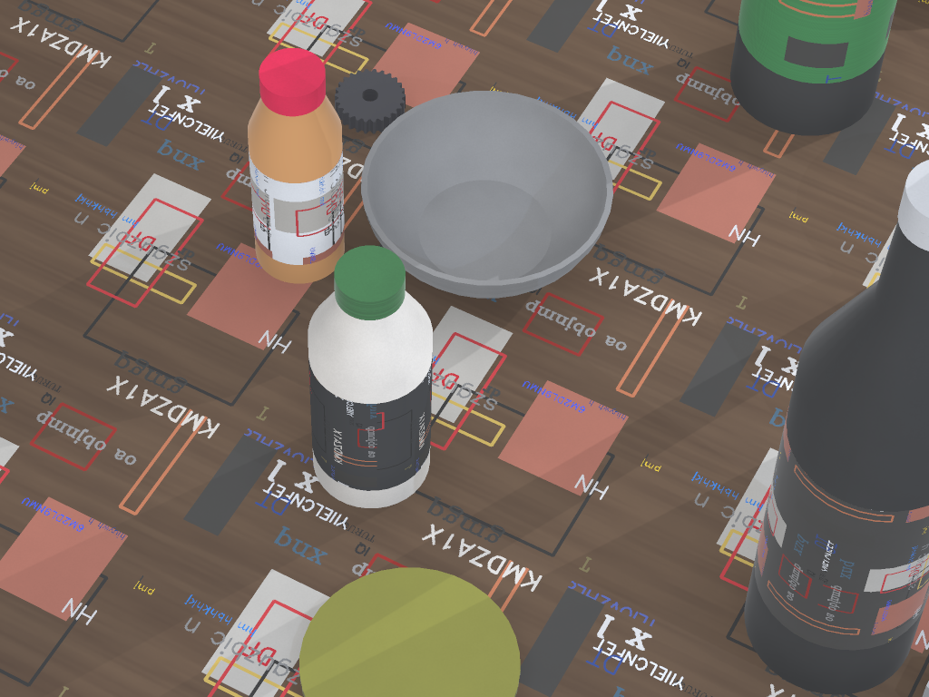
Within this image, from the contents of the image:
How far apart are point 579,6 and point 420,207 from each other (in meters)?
0.166

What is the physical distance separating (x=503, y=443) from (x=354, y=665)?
0.138 meters

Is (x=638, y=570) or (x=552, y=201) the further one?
(x=552, y=201)

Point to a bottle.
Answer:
[296, 170]

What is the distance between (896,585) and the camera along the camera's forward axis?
1050 millimetres

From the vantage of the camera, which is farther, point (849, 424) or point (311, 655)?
point (311, 655)

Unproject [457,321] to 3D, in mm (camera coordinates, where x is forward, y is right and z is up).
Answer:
(1236, -3, 13)

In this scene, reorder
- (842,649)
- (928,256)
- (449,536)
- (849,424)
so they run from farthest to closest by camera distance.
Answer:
(449,536) → (842,649) → (849,424) → (928,256)

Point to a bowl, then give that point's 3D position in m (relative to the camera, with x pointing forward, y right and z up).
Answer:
(486, 192), at (1.279, 0.011, 0.078)

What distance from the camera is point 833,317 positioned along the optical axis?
0.988 meters

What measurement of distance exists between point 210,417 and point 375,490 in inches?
3.69

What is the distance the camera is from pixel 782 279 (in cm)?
125.6

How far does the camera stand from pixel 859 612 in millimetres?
1064

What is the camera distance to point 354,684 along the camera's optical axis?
1.115 m

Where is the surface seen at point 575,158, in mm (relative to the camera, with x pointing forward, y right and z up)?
(1266, 55, 94)

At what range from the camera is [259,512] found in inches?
46.07

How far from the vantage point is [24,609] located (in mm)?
1137

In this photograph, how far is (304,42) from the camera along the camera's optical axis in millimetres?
1341

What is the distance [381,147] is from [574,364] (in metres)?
0.144
